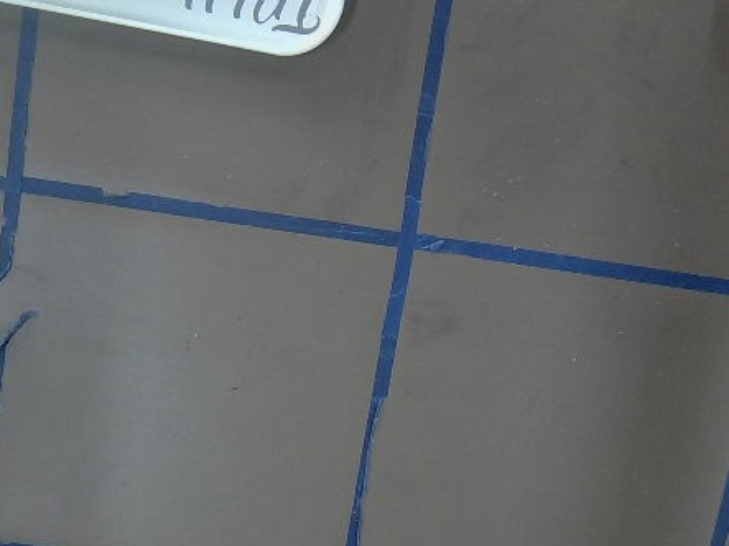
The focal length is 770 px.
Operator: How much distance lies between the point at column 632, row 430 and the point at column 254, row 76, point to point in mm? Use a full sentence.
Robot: The segment joining the point at column 632, row 430 and the point at column 254, row 76 has a length of 329 mm.
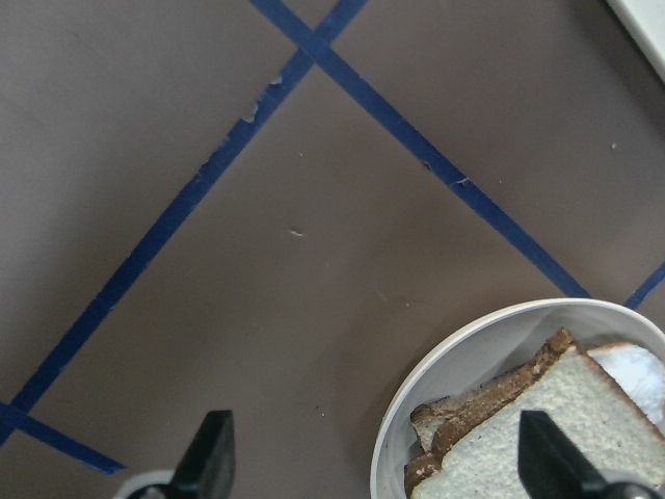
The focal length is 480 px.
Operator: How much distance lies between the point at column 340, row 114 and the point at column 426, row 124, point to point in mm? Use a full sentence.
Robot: The segment joining the point at column 340, row 114 and the point at column 426, row 124 has a length of 44 mm.
